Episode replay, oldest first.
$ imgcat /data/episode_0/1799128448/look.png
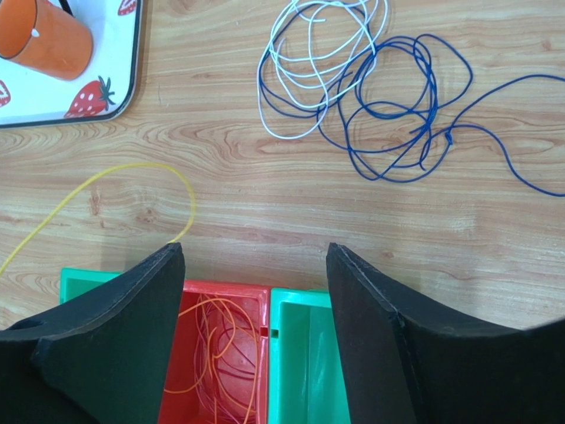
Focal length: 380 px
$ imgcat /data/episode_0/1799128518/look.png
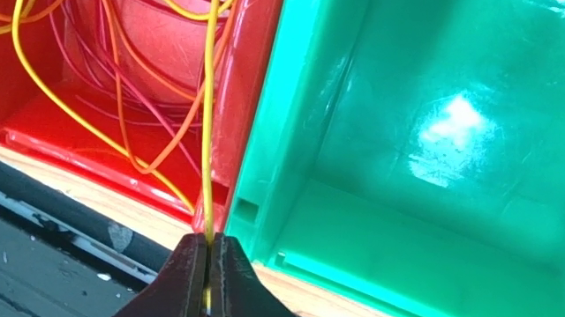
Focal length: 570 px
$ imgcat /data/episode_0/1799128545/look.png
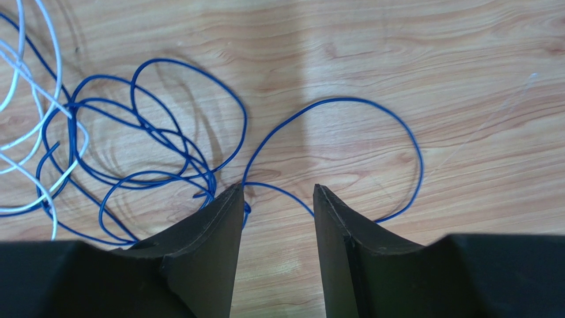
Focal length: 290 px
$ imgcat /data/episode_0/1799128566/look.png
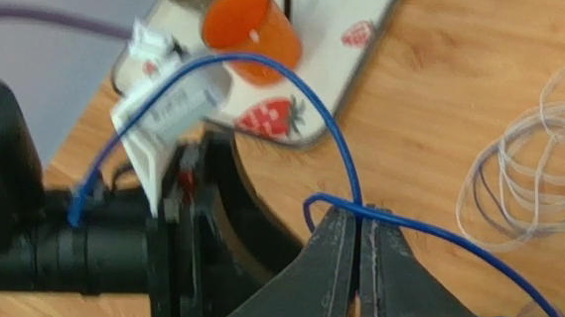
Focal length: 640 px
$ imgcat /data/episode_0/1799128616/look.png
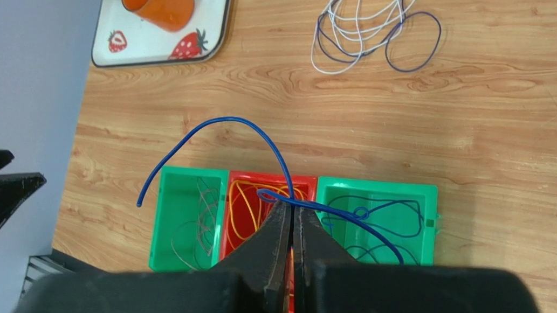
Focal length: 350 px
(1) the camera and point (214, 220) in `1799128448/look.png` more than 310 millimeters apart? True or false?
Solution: True
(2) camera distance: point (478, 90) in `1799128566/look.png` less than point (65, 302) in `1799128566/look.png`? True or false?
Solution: True
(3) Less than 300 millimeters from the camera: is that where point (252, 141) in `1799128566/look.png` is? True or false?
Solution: False
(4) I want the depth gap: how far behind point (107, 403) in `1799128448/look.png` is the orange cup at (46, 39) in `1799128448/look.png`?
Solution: It's 357 millimeters farther away.
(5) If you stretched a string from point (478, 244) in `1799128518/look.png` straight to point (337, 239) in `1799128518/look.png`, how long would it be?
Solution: ~55 millimeters
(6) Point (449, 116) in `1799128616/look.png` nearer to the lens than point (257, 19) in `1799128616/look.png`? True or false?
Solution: True
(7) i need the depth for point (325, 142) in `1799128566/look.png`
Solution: The camera is 682 millimeters from point (325, 142) in `1799128566/look.png`.
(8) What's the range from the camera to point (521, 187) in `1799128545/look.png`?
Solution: Estimated at 197 millimeters.
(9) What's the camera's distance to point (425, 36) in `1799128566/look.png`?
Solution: About 682 millimeters.
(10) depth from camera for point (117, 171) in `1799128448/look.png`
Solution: 470 millimeters.
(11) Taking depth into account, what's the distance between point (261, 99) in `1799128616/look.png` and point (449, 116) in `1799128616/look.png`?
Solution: They're about 263 millimeters apart.
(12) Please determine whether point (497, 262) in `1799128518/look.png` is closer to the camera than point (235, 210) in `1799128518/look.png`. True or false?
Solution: False
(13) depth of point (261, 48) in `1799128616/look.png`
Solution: 542 millimeters, roughly.
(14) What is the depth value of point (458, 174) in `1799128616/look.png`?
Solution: 377 millimeters.
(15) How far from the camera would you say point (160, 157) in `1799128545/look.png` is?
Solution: It's roughly 170 millimeters from the lens.
